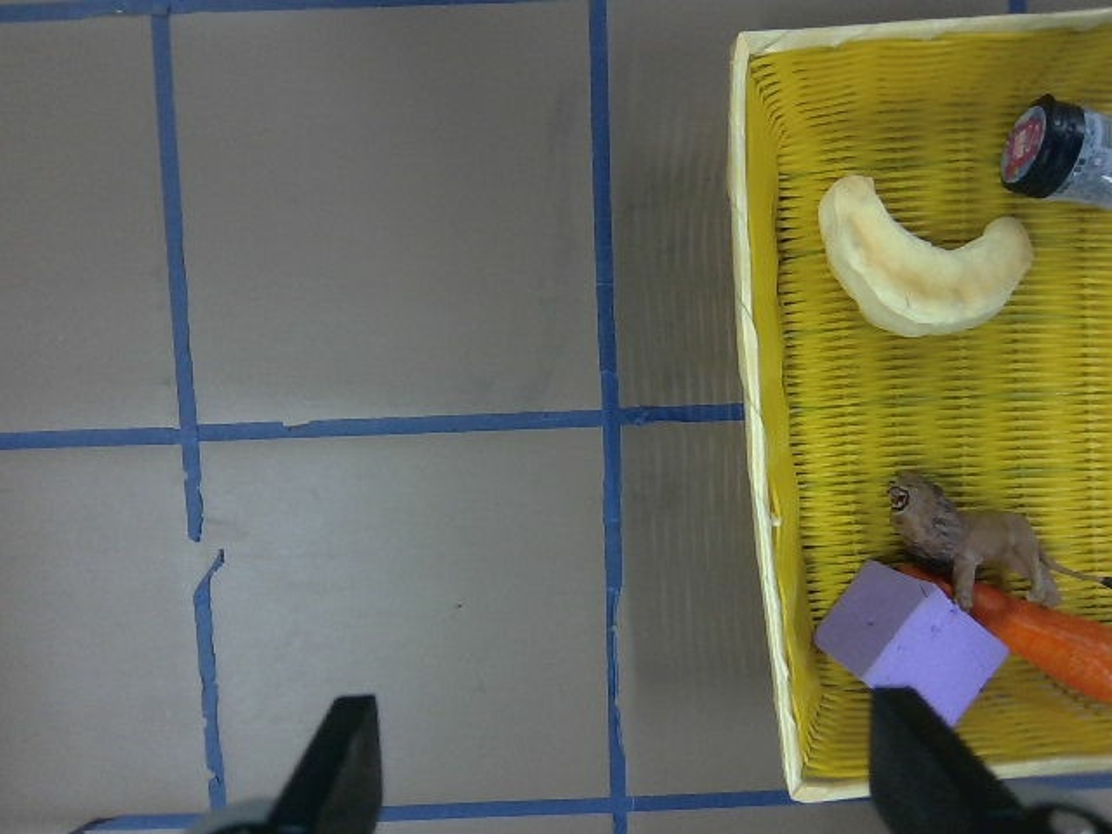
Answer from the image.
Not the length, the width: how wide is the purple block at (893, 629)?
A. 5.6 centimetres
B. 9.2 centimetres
A.
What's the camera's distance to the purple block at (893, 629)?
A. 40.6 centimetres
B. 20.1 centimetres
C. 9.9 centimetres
A.
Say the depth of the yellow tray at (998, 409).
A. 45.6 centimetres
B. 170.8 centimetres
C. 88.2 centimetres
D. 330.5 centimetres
A.
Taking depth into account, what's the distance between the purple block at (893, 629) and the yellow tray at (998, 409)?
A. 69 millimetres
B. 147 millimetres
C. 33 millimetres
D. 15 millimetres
B.
